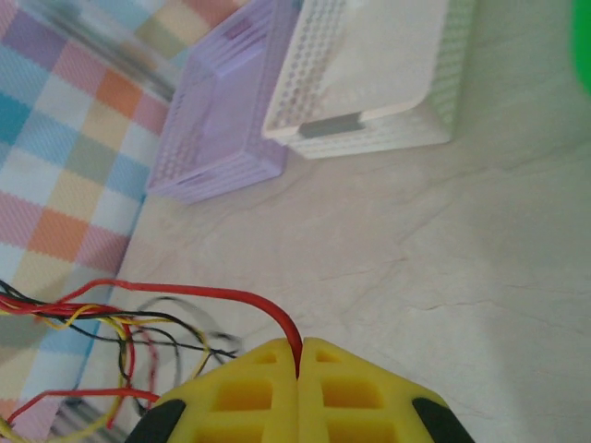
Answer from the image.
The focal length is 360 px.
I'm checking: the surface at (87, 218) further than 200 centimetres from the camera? no
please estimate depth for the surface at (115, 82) ~83 centimetres
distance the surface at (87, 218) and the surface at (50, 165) ~12 centimetres
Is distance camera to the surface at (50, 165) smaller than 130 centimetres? yes
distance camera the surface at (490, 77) ~36 centimetres
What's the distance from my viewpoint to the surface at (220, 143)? ~67 centimetres
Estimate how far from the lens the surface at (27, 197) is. ~69 centimetres
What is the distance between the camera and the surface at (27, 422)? ~67 centimetres
